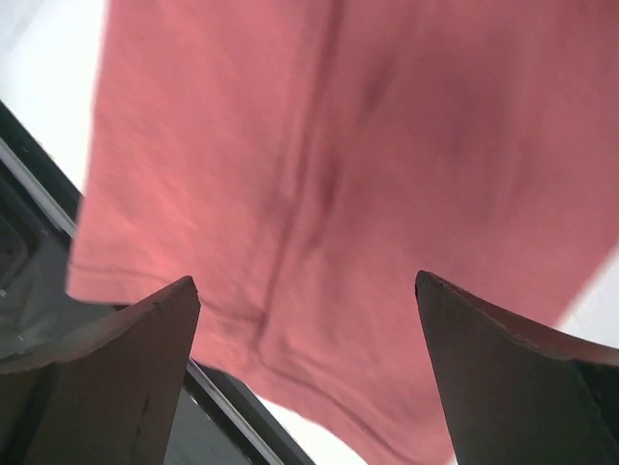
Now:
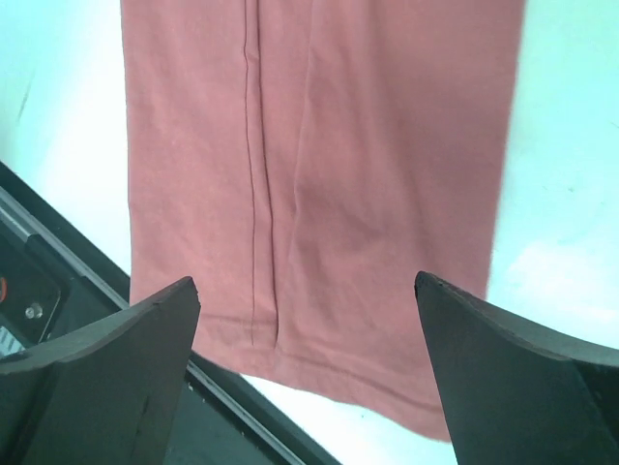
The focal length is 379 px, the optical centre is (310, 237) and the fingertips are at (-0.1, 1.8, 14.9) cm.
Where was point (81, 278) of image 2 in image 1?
[59, 234]
